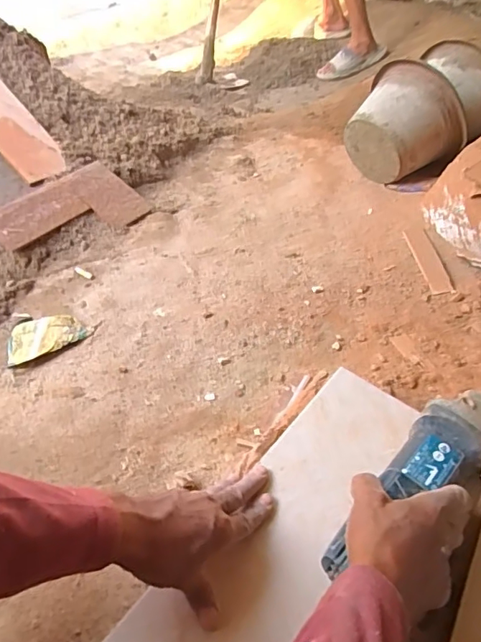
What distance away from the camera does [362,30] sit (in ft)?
7.306

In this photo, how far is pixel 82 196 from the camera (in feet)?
3.381

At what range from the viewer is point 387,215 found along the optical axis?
1.040 m

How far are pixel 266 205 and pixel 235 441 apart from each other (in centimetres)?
61.3

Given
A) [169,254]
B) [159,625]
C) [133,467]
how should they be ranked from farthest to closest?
[169,254] → [133,467] → [159,625]

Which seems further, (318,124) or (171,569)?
(318,124)

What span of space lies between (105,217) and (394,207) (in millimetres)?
606

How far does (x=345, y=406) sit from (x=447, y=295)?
0.395 m

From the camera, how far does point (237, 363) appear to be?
758mm

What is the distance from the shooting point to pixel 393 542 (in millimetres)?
374

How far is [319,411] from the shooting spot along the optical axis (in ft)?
1.927

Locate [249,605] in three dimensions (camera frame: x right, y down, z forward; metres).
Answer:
(0.008, 0.255, 0.449)

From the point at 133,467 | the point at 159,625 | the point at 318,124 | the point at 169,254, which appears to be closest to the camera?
the point at 159,625

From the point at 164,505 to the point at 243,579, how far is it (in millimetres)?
122

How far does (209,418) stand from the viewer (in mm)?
689

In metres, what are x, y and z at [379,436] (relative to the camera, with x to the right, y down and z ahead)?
(0.156, 0.130, 0.560)

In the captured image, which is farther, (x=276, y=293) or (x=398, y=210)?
(x=398, y=210)

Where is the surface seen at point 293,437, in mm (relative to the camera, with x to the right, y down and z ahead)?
(59, 131, 563)

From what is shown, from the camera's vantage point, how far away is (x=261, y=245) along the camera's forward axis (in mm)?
995

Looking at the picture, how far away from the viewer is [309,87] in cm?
224.8

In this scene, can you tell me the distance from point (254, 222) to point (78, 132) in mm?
473

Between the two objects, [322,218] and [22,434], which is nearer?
[22,434]

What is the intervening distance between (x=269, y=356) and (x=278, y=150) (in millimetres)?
752
